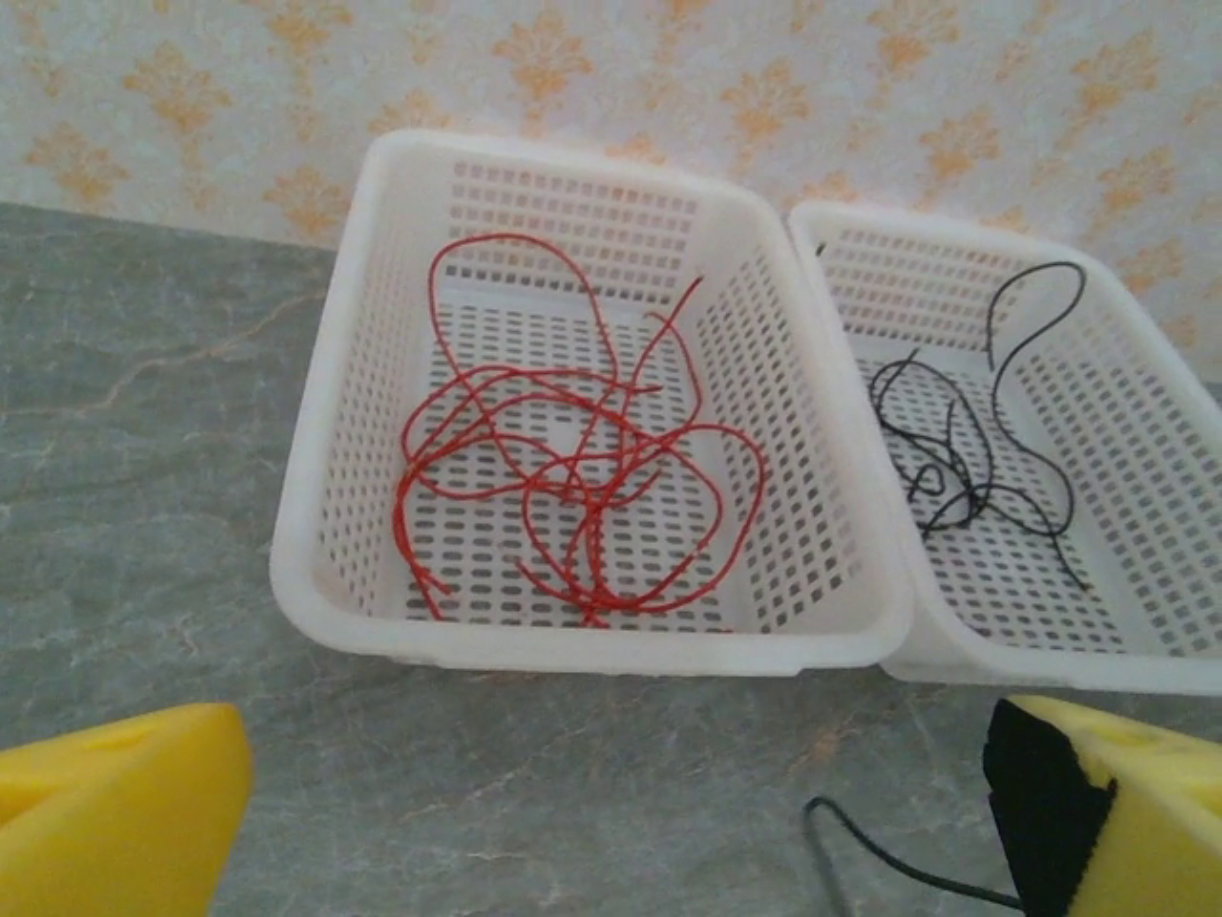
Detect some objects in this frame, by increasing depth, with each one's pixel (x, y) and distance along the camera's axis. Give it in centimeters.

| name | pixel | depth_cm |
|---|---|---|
| white plastic basket | [818, 581] | 36.2 |
| red wire | [615, 461] | 46.4 |
| black wire | [972, 497] | 50.5 |
| white plastic basket | [1102, 394] | 52.7 |

